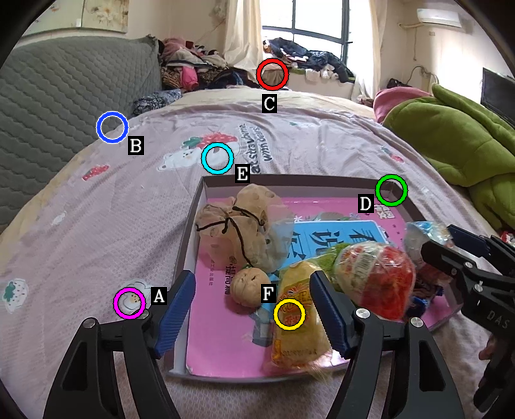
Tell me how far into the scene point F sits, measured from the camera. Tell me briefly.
12.7 cm, roughly.
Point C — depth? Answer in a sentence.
I'd say 191.1 cm.
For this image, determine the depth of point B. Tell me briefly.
66.7 cm from the camera.
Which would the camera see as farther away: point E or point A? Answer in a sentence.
Point E is the more distant one.
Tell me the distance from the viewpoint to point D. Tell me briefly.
Looks like 26.6 cm.
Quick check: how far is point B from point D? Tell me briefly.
Straight line: 103.5 cm.
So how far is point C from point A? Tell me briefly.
Close to 256.9 cm.
